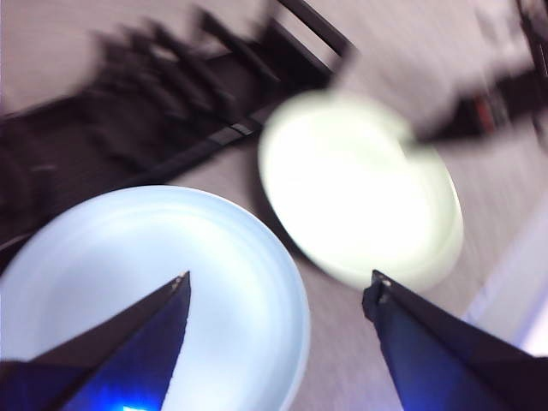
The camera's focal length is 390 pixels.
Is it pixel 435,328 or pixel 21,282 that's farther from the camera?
pixel 21,282
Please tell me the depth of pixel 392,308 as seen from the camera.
about 9.4 centimeters
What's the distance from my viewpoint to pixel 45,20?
about 40.8 centimeters
